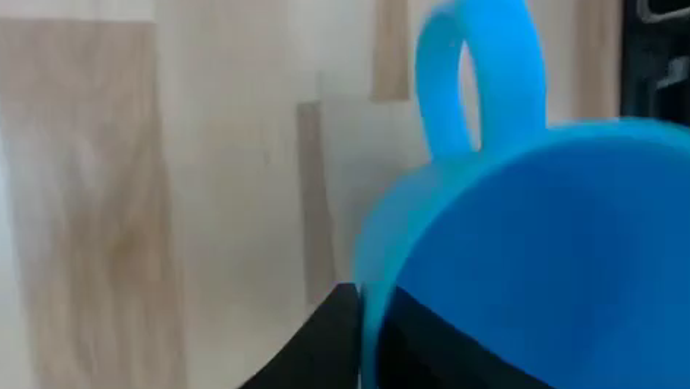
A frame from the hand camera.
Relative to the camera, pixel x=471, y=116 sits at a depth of 18.7 centimetres.
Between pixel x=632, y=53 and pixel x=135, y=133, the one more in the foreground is pixel x=135, y=133.
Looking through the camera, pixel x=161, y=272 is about 15.2 centimetres away.
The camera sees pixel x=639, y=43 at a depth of 20.4 centimetres.
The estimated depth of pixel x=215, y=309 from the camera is 15.9 centimetres.
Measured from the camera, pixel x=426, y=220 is 8.3 centimetres away.
